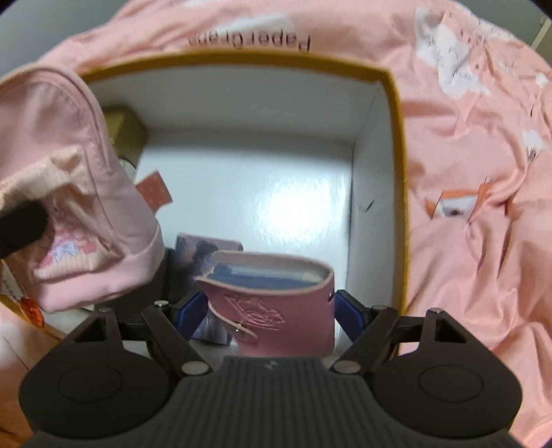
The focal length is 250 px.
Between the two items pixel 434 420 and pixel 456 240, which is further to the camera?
pixel 456 240

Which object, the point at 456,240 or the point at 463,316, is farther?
the point at 456,240

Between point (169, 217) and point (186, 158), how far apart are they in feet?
0.217

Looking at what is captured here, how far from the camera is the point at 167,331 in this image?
7.3cm

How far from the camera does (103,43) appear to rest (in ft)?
0.886

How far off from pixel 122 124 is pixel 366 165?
230mm

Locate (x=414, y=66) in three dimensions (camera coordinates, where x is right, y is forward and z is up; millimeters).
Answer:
(191, 254, 222)

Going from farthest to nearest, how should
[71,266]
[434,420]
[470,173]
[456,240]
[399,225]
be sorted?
[470,173] → [456,240] → [399,225] → [71,266] → [434,420]

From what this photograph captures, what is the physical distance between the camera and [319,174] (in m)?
0.248

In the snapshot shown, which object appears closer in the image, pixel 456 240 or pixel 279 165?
pixel 456 240

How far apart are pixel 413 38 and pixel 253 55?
0.292m

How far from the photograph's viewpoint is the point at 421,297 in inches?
6.37

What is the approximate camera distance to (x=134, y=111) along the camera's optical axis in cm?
22.0

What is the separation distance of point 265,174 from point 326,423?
0.760 feet

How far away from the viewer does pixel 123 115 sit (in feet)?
0.677

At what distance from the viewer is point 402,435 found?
32 millimetres

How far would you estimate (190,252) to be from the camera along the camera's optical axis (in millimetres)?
211

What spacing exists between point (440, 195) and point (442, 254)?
75 millimetres

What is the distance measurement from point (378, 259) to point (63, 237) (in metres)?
0.178

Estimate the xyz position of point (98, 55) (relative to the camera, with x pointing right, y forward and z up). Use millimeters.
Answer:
(-277, 268, 282)

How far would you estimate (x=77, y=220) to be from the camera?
9.0cm

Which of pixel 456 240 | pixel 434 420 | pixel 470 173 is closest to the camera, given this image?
pixel 434 420

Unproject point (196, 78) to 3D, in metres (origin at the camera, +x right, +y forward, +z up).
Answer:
(-0.062, 0.178, 0.126)
